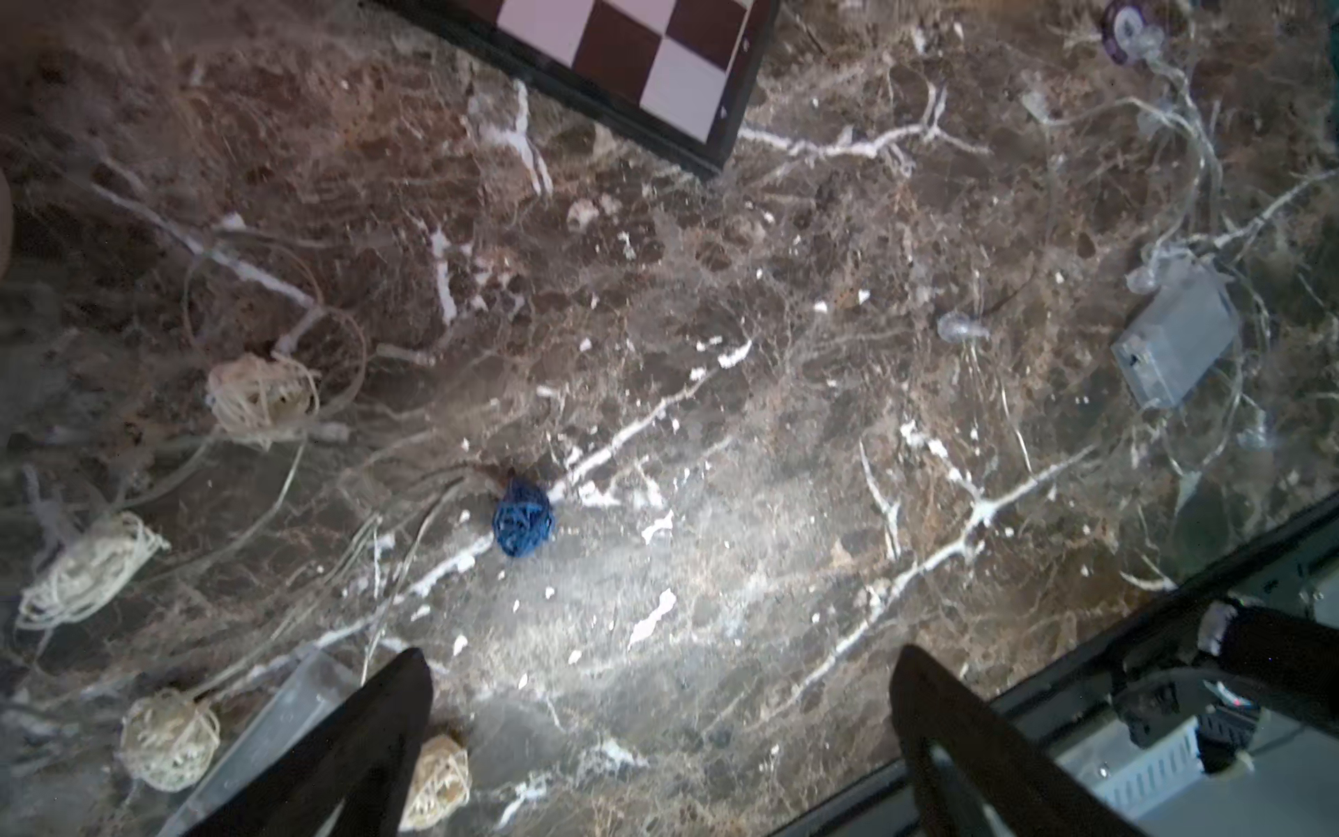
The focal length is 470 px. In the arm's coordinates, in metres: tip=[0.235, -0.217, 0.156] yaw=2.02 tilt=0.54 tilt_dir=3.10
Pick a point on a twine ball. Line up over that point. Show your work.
Twine ball: at (169, 727)
Spot straight below the gripper: (580, 516)
Gap right in the picture ≈ -0.160 m
Gap up in the picture ≈ -0.065 m
Picture right, in the arm's axes = (cos(yaw), sin(yaw)) = (cos(2.02), sin(2.02)) = (-0.434, 0.901)
Picture up, in the arm's axes = (-sin(yaw), cos(yaw)) = (-0.901, -0.434)
Move = gap right × picture right + gap up × picture up = -0.160 × (-0.434, 0.901) + (-0.065) × (-0.901, -0.434) = (0.128, -0.116) m
Target = tip + move = (0.235, -0.217) + (0.128, -0.116) = (0.363, -0.333) m
Length of the move = √(0.128² + (-0.116)²) = 0.173 m
Lined up already (within 0.02 m)? 0.173 ≥ 0.02, so no
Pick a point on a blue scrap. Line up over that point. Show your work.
Blue scrap: at (523, 518)
Spot straight below the gripper: (580, 516)
Gap right in the picture ≈ -0.027 m
Gap up in the picture ≈ 0.006 m
Picture right, in the arm's axes = (cos(yaw), sin(yaw)) = (cos(2.02), sin(2.02)) = (-0.434, 0.901)
Picture up, in the arm's axes = (-sin(yaw), cos(yaw)) = (-0.901, -0.434)
Move = gap right × picture right + gap up × picture up = -0.027 × (-0.434, 0.901) + 0.006 × (-0.901, -0.434) = (0.006, -0.027) m
Target = tip + move = (0.235, -0.217) + (0.006, -0.027) = (0.241, -0.244) m
Length of the move = √(0.006² + (-0.027)²) = 0.028 m
Lined up already (within 0.02 m)? 0.028 ≥ 0.02, so no
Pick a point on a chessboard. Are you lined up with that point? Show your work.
Chessboard: at (653, 65)
Spot straight below the gripper: (580, 516)
Gap right in the picture ≈ 0.029 m
Gap up in the picture ≈ 0.192 m
Picture right, in the arm's axes = (cos(yaw), sin(yaw)) = (cos(2.02), sin(2.02)) = (-0.434, 0.901)
Picture up, in the arm's axes = (-sin(yaw), cos(yaw)) = (-0.901, -0.434)
Move = gap right × picture right + gap up × picture up = 0.029 × (-0.434, 0.901) + 0.192 × (-0.901, -0.434) = (-0.186, -0.057) m
Target = tip + move = (0.235, -0.217) + (-0.186, -0.057) = (0.049, -0.274) m
Length of the move = √((-0.186)² + (-0.057)²) = 0.195 m
Lined up (within 0.02 m)? 0.195 ≥ 0.02, so no
